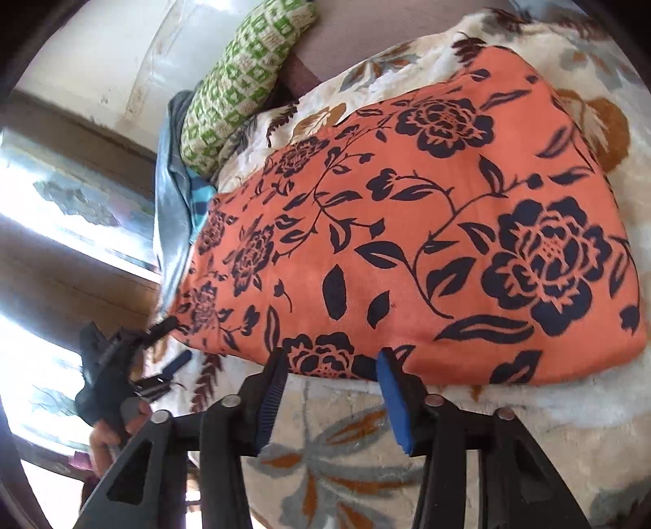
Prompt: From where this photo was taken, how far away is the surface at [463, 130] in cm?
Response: 13.7

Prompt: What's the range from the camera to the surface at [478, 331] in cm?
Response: 10.9

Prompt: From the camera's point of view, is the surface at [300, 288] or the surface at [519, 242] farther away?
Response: surface at [300, 288]

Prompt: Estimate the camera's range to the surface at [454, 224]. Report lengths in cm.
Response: 13.0

